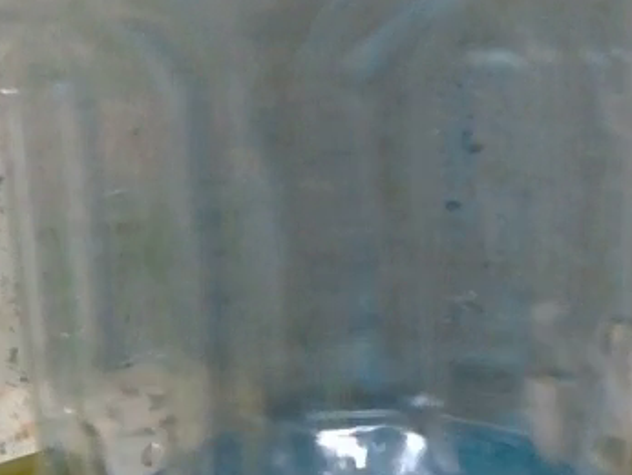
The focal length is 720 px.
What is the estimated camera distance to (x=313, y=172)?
0.105 meters

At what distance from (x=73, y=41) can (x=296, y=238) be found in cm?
4.4

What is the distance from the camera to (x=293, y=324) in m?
0.105

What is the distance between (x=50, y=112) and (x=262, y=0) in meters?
0.036

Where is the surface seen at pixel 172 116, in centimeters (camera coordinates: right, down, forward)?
(-2.1, -1.8, 10.4)

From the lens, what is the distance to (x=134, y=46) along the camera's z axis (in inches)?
4.19

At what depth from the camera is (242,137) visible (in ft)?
0.340

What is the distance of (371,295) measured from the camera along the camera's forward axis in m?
0.106

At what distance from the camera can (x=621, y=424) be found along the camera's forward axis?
0.379ft

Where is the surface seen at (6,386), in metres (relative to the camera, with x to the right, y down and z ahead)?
(-0.049, 0.024, 0.116)

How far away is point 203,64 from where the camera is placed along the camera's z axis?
10.6cm

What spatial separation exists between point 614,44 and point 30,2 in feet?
0.288

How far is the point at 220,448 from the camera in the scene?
0.099 metres

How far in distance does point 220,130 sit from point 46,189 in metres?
0.029

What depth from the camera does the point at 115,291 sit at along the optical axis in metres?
0.108

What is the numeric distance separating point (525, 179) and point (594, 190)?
0.037 feet

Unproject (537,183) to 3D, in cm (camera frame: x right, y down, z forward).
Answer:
(3.5, -0.8, 10.9)
